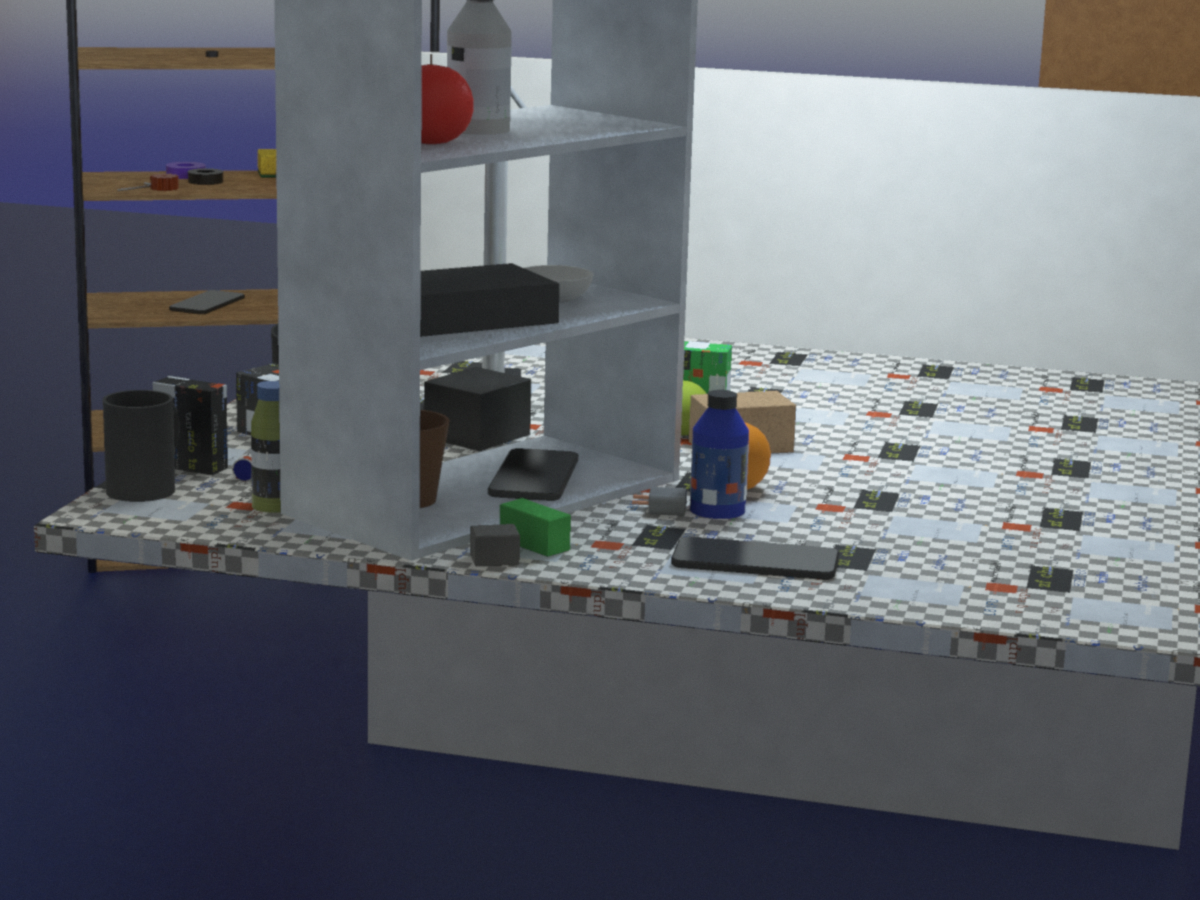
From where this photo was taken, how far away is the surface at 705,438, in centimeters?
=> Close to 229 cm.
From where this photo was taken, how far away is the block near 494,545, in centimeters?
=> Close to 215 cm.
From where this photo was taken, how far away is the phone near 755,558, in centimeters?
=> Close to 217 cm.
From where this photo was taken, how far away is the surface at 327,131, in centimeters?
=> Close to 213 cm.
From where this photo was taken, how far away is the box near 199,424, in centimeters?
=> Close to 239 cm.
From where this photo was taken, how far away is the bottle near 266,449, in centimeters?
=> Close to 227 cm.
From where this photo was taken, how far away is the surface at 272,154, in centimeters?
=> Roughly 405 cm.
